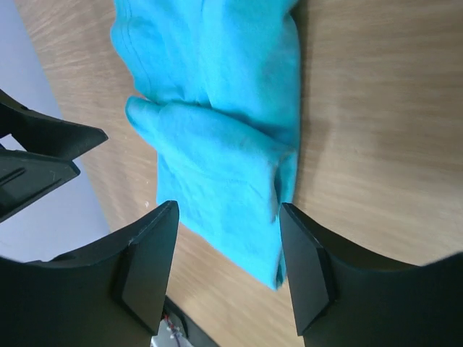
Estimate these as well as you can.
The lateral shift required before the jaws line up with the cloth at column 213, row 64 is 1 cm left.
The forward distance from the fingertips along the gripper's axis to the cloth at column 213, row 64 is 9 cm.
